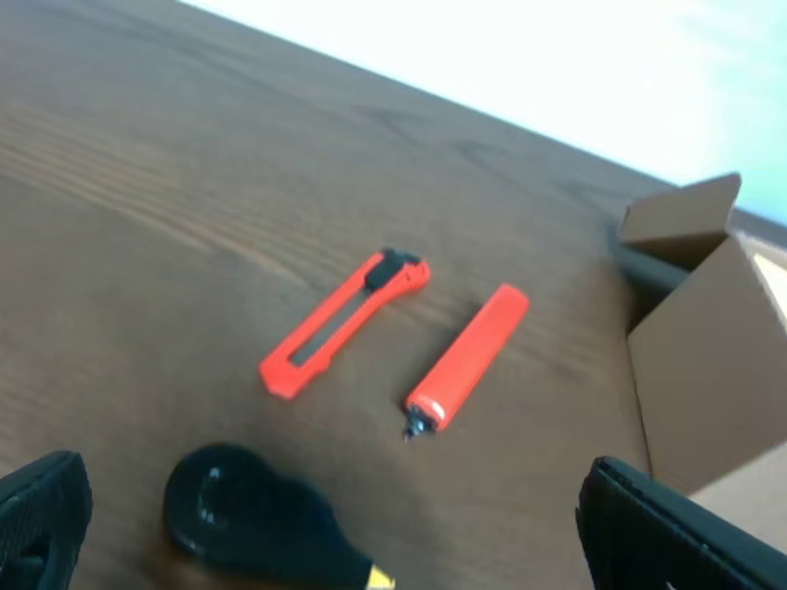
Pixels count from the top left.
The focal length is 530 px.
find the forward offset of the red marker at 438,395 from the fingertips along the tool axis
a: 27.6 centimetres
b: 13.7 centimetres
c: 55.5 centimetres
b
Determine how far the end effector tips are from the red cutter at 391,276.
a: 23.8 centimetres
b: 11.9 centimetres
a
Follow the gripper's pointing line: does it get within 4.7 centimetres of the red marker at 438,395?
a: Yes
b: No
b
